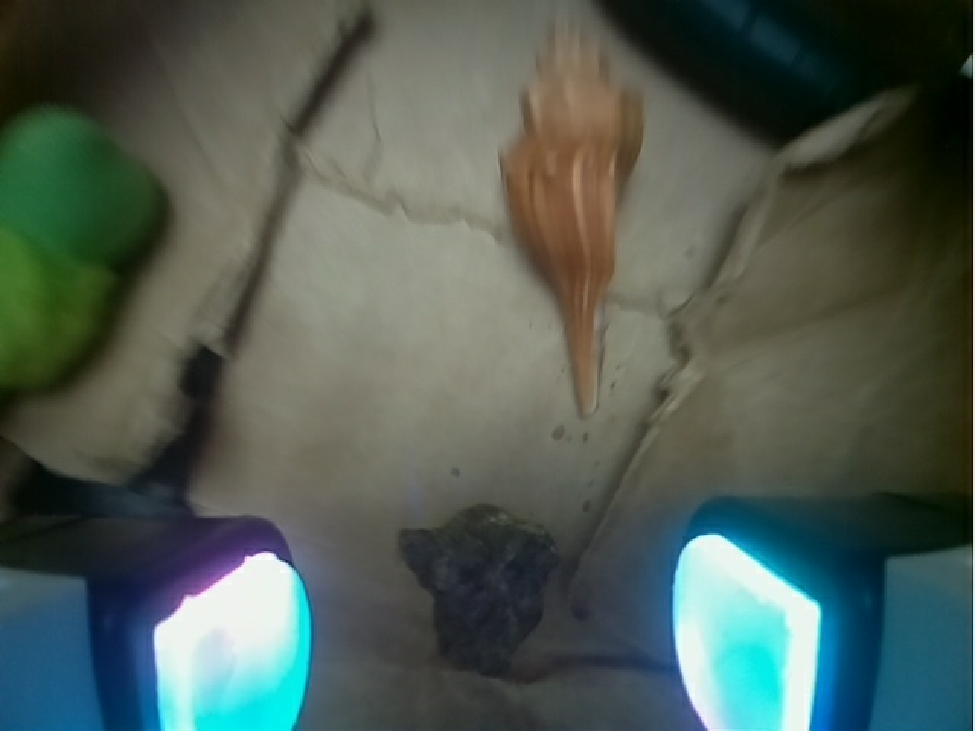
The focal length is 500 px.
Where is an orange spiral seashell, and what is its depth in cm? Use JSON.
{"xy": [575, 198], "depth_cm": 9.1}
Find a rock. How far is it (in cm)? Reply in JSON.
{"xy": [485, 587], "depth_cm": 10.1}
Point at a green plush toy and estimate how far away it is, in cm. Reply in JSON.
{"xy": [61, 258], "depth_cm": 9.5}
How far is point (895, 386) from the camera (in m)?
0.112
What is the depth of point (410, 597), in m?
0.127
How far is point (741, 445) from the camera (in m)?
0.118
